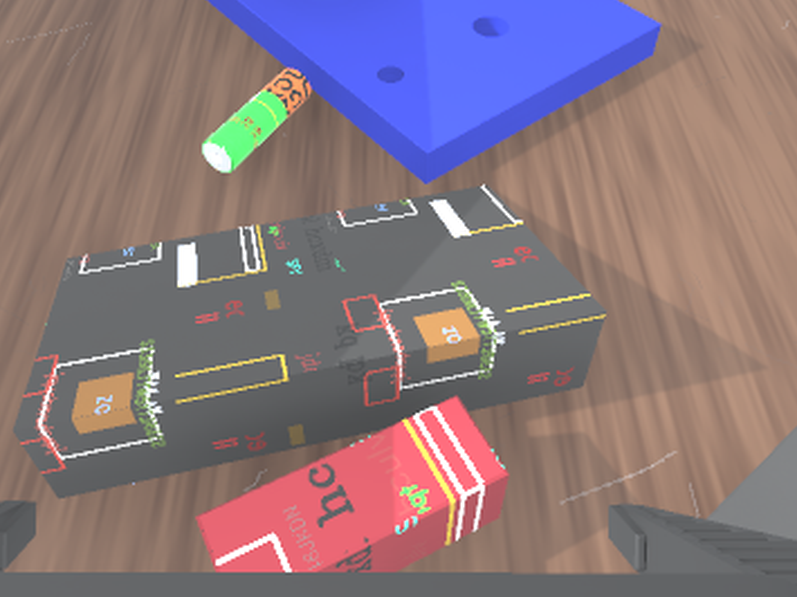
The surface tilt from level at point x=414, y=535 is 89 degrees.
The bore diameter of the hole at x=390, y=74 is 0.4 inches.
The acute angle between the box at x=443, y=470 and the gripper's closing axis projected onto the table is 26 degrees.
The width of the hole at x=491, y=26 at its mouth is 0.6 inches.
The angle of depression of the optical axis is 52 degrees.
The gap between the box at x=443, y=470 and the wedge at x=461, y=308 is 0.3 inches.
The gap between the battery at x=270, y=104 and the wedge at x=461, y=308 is 1.0 inches.
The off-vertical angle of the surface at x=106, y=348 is 67 degrees.
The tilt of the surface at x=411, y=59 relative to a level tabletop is 1 degree.
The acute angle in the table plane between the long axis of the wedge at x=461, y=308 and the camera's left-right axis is 14 degrees.
